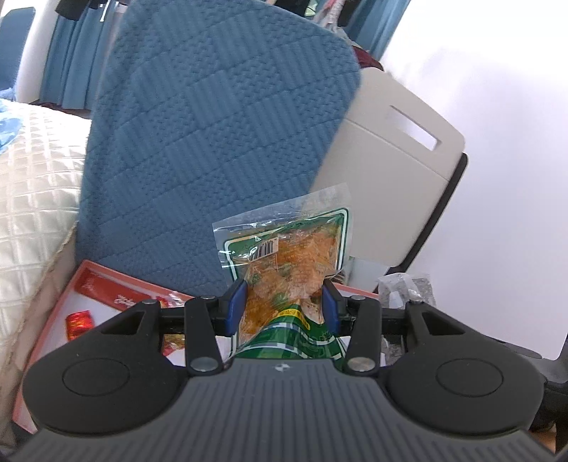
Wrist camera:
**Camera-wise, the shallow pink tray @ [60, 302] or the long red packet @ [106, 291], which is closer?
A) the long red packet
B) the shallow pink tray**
B

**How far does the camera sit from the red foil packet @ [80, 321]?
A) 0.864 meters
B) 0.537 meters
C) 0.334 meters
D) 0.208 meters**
C

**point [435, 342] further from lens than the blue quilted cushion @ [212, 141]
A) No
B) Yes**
A

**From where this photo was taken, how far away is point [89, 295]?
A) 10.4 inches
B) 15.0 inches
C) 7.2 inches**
B

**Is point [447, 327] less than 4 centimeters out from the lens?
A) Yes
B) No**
B

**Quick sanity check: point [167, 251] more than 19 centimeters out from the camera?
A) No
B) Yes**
B

